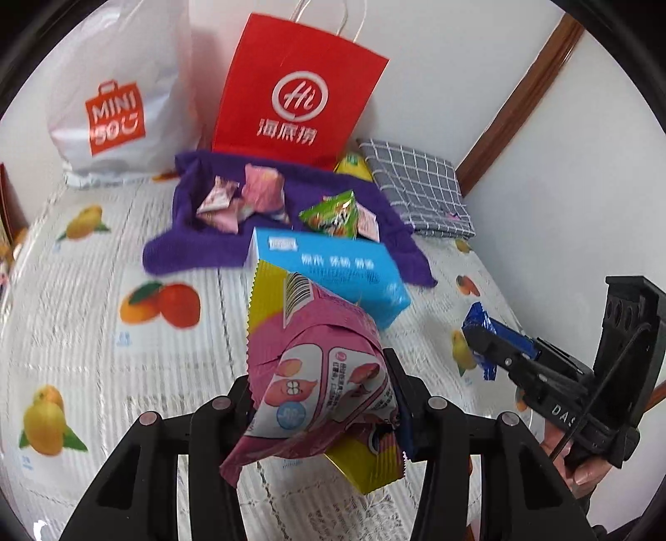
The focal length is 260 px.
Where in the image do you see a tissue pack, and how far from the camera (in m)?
[333,271], 0.231 m

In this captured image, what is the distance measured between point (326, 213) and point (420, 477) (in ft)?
1.044

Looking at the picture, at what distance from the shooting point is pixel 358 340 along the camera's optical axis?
0.076m

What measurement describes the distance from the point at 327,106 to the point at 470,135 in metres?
0.493

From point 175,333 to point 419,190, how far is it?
0.547 m

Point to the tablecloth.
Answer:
(83, 333)

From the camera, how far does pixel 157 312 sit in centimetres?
19.7

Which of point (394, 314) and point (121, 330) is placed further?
point (394, 314)

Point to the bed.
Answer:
(104, 354)

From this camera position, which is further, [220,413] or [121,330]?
[121,330]

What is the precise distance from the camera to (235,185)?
33.8 cm

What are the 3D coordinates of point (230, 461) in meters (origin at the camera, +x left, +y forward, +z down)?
(0.025, 0.052, 0.045)

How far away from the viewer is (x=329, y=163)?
0.423m

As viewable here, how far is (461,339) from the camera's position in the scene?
0.338 metres

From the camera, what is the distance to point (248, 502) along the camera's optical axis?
0.132m

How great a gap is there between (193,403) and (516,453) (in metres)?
0.205

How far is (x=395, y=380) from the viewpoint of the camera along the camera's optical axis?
9.0cm

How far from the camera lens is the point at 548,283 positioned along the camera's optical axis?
50.2 centimetres

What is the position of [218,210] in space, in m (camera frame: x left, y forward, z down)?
(0.127, 0.268, -0.091)

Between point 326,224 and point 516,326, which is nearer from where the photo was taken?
point 326,224

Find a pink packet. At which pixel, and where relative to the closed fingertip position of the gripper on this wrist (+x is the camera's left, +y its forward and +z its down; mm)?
[321, 375], offset (2, -65, -12)
